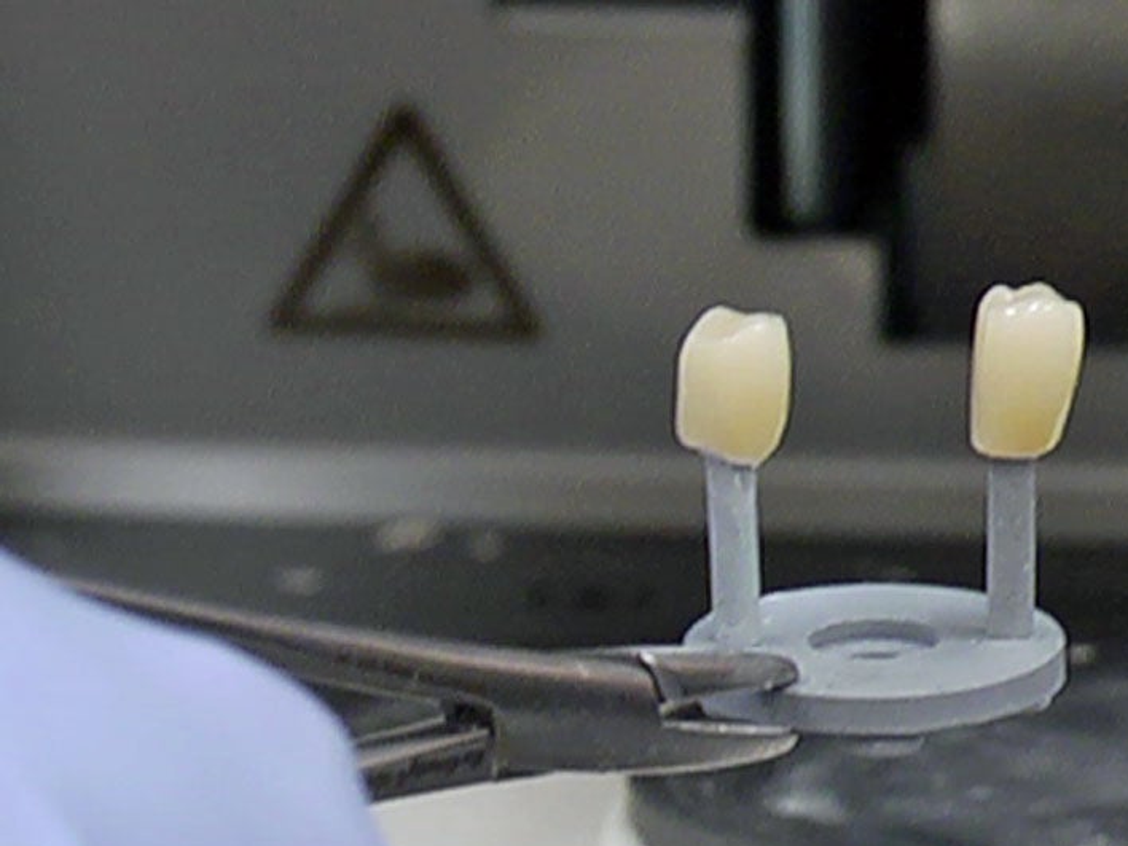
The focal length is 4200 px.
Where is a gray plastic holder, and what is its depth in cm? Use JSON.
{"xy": [893, 661], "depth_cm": 22.6}
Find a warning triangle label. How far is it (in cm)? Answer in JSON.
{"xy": [405, 252], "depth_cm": 36.5}
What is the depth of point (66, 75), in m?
0.366
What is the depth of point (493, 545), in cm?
35.5
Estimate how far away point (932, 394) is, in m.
0.361
